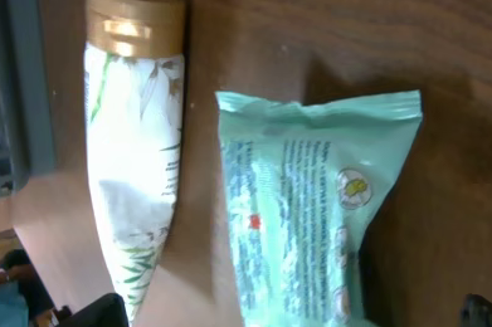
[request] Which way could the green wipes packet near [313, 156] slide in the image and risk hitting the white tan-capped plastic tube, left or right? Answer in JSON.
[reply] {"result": "left"}
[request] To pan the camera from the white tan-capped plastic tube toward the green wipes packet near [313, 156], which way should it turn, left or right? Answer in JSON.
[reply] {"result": "right"}
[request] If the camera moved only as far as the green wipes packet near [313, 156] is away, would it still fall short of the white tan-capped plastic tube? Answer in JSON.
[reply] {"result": "yes"}
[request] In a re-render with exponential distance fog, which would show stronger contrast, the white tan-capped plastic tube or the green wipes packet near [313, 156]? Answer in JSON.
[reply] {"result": "the green wipes packet"}
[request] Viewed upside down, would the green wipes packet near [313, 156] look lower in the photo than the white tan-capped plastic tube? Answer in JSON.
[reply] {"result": "no"}
